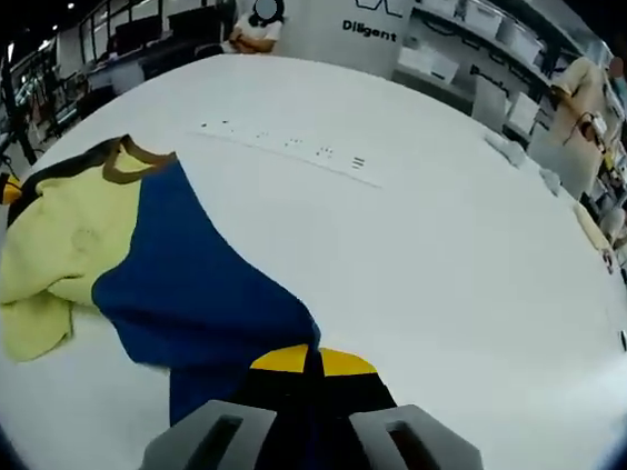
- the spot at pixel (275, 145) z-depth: 0.28 metres.
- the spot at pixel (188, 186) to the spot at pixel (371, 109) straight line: 0.38 metres.
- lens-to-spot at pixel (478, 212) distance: 0.27 metres.
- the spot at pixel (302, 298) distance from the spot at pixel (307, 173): 0.14 metres.
